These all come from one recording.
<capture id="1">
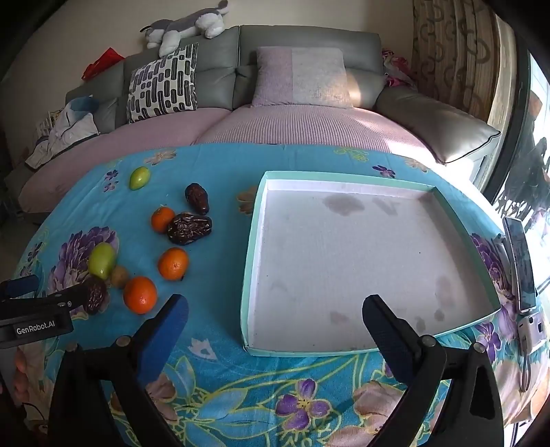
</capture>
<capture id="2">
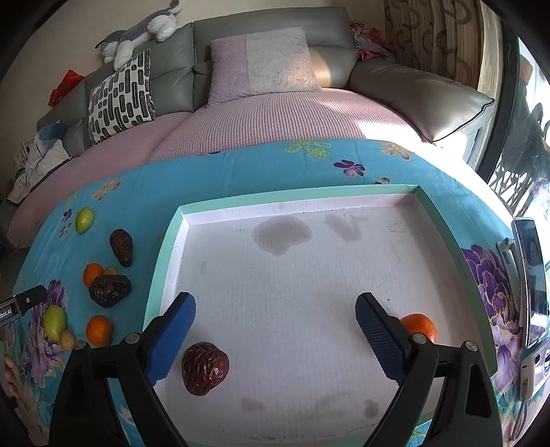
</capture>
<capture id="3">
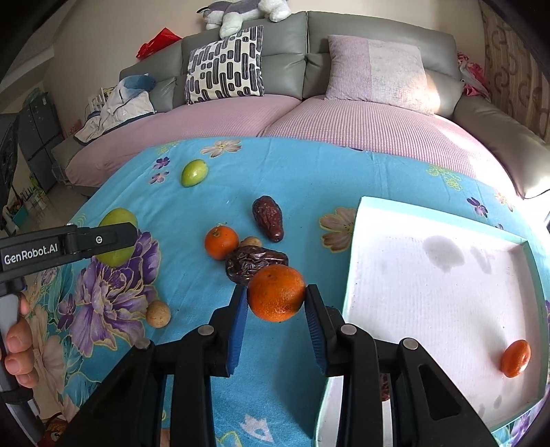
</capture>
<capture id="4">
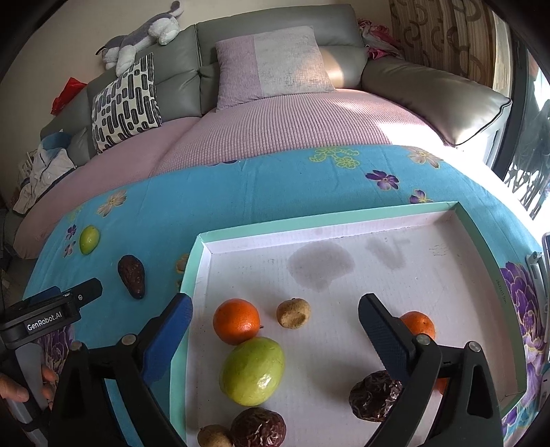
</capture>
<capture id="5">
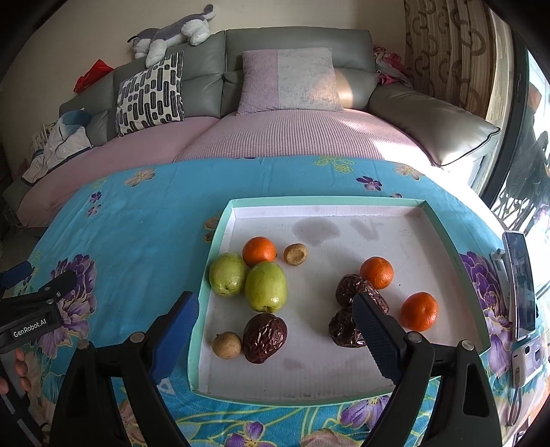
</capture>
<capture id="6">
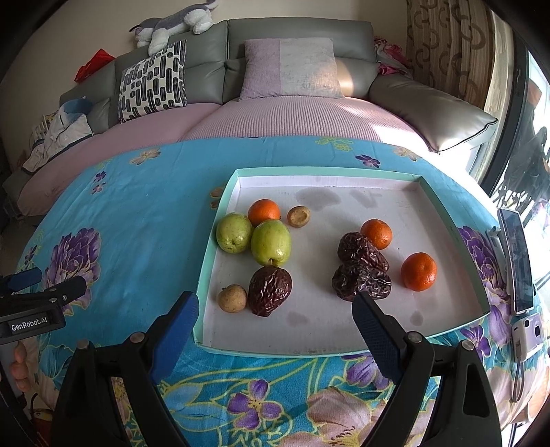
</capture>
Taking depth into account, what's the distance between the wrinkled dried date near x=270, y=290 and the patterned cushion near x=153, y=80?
1.049 metres.

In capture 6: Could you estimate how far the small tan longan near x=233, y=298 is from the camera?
0.165 metres.

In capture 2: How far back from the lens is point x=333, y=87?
0.705 metres.

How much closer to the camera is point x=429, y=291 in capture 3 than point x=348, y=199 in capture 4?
0.082 metres.

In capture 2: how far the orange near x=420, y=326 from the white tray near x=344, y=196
0.156 metres.

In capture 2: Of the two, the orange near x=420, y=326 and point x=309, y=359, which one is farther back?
Point x=309, y=359.

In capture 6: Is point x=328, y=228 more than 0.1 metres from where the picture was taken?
Yes.

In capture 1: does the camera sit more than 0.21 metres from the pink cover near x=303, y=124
Yes.

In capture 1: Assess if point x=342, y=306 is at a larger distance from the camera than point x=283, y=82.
No.

